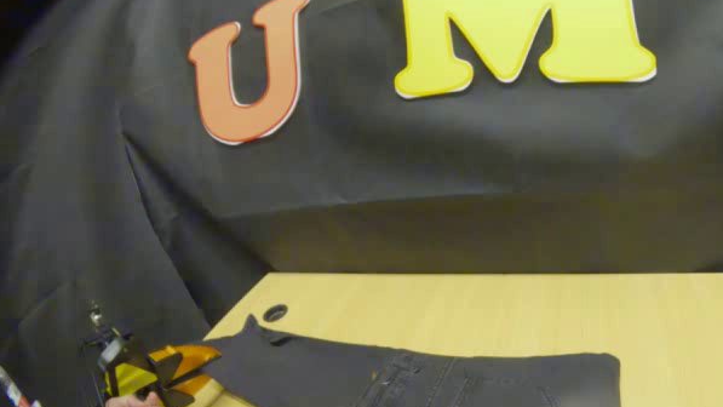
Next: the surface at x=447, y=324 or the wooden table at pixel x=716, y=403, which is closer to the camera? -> the wooden table at pixel x=716, y=403
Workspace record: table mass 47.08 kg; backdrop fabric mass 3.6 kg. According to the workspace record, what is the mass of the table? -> The table's recorded mass is 47.08 kg.
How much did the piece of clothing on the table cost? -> The photo doesn't show what the clothing cost, so I can't tell.
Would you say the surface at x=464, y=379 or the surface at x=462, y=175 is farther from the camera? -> the surface at x=462, y=175
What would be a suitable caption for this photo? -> A gripper reaches toward a dark garment on a wooden table in front of a black backdrop with colourful letters.
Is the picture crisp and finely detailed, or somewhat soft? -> The picture is somewhat soft, with fine details slightly blurred.
